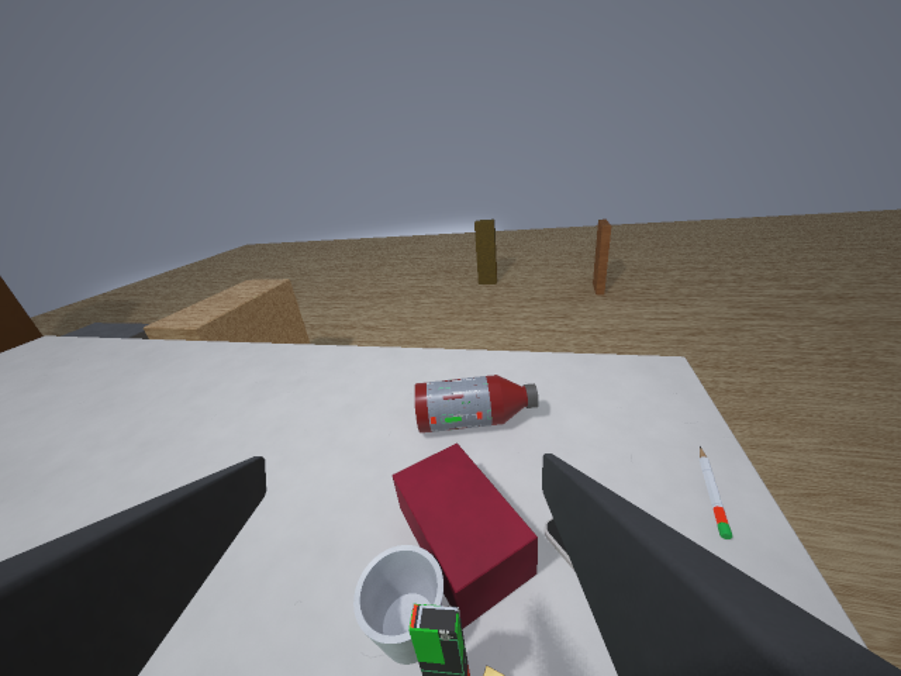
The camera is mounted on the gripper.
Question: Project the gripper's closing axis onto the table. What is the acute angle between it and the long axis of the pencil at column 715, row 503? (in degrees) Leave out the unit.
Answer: 67

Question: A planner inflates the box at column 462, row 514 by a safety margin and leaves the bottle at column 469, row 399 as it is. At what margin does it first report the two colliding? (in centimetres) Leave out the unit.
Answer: 5.5

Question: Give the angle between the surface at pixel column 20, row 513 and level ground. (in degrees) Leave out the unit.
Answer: 0

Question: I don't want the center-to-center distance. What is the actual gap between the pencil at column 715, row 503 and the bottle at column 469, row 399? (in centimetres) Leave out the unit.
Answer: 16.9

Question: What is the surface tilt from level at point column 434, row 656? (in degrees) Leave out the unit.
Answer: 90

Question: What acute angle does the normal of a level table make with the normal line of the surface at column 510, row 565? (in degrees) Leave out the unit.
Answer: 89

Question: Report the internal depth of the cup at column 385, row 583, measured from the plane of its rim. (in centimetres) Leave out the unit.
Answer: 4.3

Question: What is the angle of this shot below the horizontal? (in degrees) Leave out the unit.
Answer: 27

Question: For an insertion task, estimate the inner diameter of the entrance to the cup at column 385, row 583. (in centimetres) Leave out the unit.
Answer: 5.3

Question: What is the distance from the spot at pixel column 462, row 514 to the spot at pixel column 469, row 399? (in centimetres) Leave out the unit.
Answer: 14.8

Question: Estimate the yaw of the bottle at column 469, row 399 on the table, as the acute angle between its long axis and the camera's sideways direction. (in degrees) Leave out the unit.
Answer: 3

